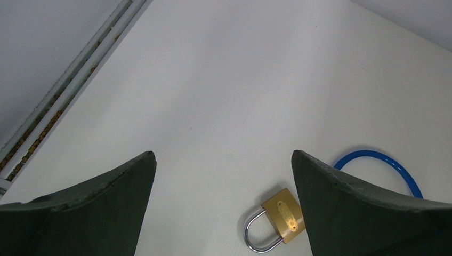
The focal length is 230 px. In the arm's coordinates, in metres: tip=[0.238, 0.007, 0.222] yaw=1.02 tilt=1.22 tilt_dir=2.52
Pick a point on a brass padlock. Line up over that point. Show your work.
Brass padlock: at (281, 208)
Going straight down, the gripper lands at: (200, 185)
Gap right in the picture ≈ 0.122 m
Gap up in the picture ≈ -0.034 m
Picture right, in the arm's axes = (cos(yaw), sin(yaw)) = (cos(1.02), sin(1.02)) = (0.523, 0.852)
Picture up, in the arm's axes = (-sin(yaw), cos(yaw)) = (-0.852, 0.523)
Move = gap right × picture right + gap up × picture up = 0.122 × (0.523, 0.852) + (-0.034) × (-0.852, 0.523) = (0.093, 0.086) m
New position = tip + move = (0.238, 0.007) + (0.093, 0.086) = (0.331, 0.093) m
Length of the move = √(0.093² + 0.086²) = 0.127 m
Already lined up (within 0.02 m)? 0.127 ≥ 0.02, so no
